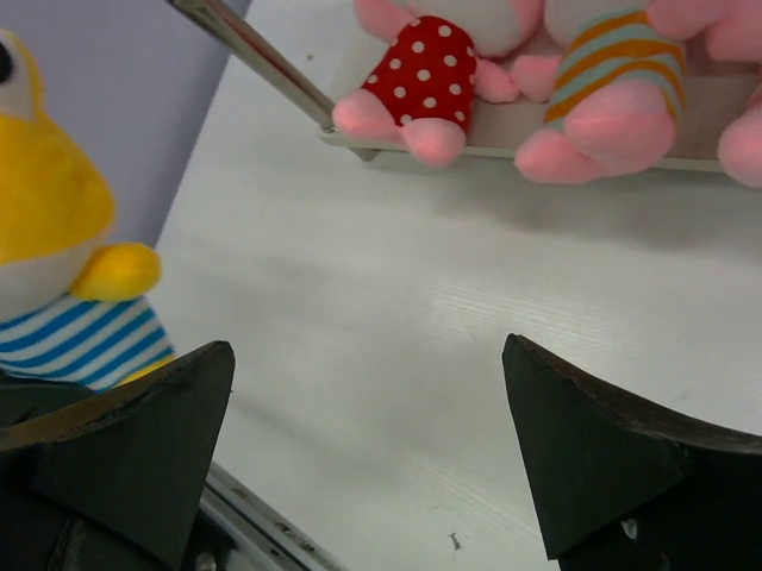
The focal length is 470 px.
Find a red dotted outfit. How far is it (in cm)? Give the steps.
Position in the image: (424, 77)
Opposite edges: (375, 68), (474, 75)
Size in the image = sqrt((474 - 375)**2 + (75 - 68)**2) = 99 px
Actual size ~ 7.1 cm
Distance from the camera = focal length * actual size / size in the image = 470 * 7.1 / 99 = 33.7 cm
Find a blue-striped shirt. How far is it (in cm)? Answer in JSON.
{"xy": [91, 344], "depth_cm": 22.8}
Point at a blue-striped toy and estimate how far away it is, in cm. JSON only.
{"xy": [80, 324], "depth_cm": 22.2}
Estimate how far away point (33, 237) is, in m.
0.187
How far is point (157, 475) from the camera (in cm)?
10.0
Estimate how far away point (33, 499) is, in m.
0.065
